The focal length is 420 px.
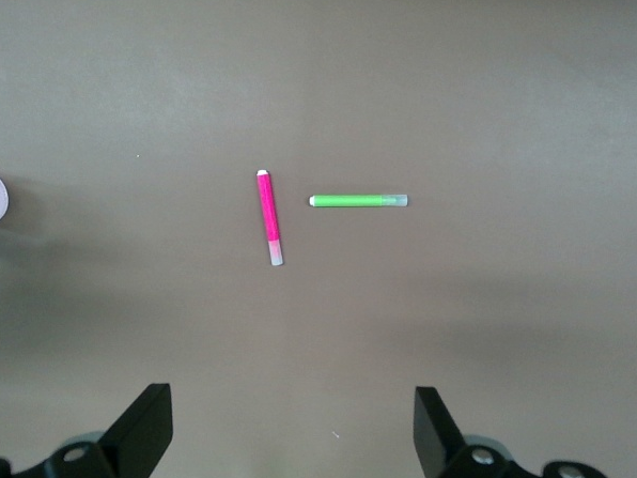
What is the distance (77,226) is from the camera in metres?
0.60

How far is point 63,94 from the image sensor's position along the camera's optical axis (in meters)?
0.57

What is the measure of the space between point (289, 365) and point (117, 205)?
339 mm

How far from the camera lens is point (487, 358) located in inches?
23.77

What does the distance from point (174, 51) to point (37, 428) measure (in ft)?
2.02

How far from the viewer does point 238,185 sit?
0.58 m

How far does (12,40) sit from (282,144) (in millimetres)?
384

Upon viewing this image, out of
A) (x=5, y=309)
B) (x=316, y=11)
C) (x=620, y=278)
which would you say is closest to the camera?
(x=316, y=11)

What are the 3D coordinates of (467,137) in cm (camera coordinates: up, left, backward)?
(13.6, -20.0, -55.2)

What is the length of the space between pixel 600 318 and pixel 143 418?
65.5 cm

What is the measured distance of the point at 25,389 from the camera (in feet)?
2.11

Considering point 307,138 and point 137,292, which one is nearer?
point 307,138

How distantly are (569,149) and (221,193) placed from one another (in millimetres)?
476

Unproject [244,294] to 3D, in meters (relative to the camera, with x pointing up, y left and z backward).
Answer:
(-0.081, 0.108, -0.603)

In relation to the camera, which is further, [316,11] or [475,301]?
[475,301]

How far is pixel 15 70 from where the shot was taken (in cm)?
56.3

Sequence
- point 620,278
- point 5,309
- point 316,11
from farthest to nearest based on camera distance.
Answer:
point 5,309 > point 620,278 > point 316,11

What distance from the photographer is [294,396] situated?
2.057 ft

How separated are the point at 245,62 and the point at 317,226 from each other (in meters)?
0.24

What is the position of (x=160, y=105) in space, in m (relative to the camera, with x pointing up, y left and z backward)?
(0.181, 0.213, -0.563)

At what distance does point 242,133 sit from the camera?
0.56 meters

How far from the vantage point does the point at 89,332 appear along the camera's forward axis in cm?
62.3
